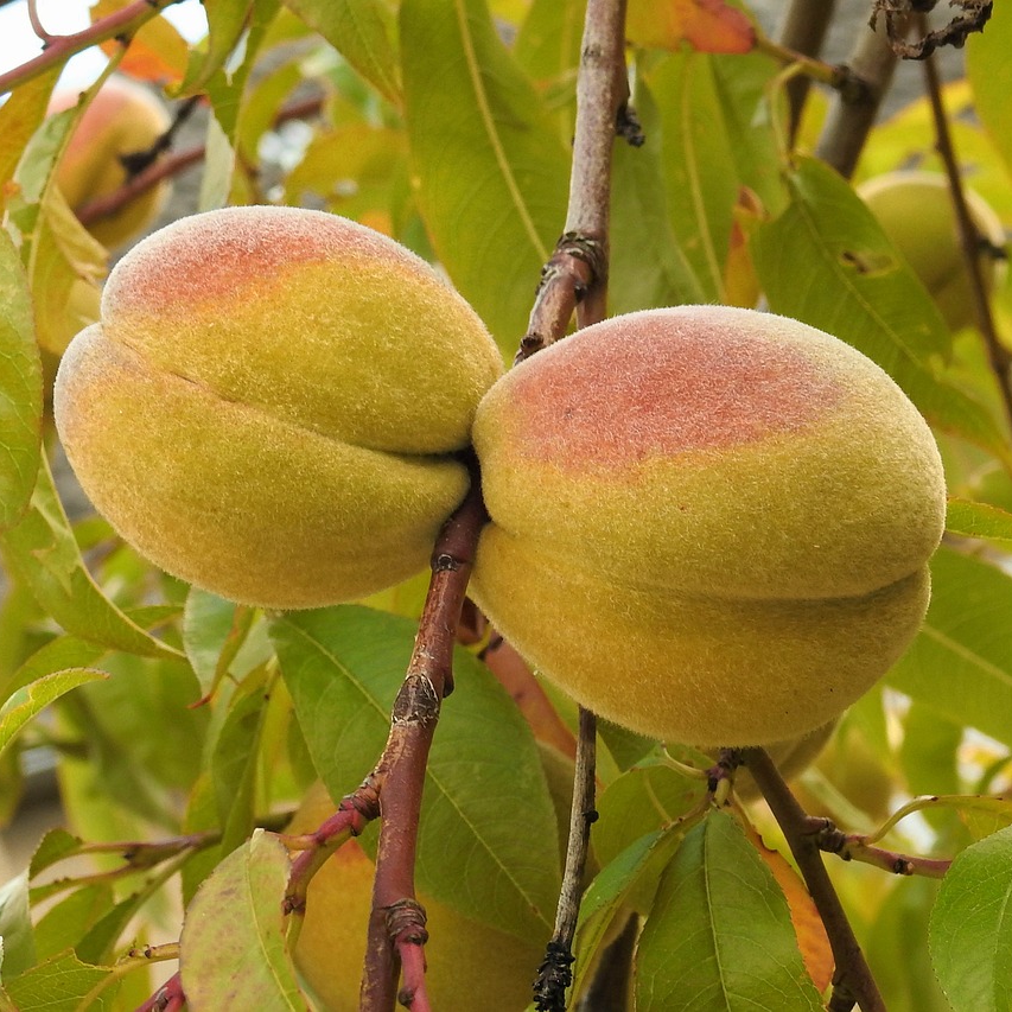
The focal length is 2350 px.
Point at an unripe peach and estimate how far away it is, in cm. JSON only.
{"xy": [707, 520], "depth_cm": 28.6}
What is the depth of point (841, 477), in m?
0.288
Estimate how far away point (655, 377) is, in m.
0.295
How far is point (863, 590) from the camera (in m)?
0.296
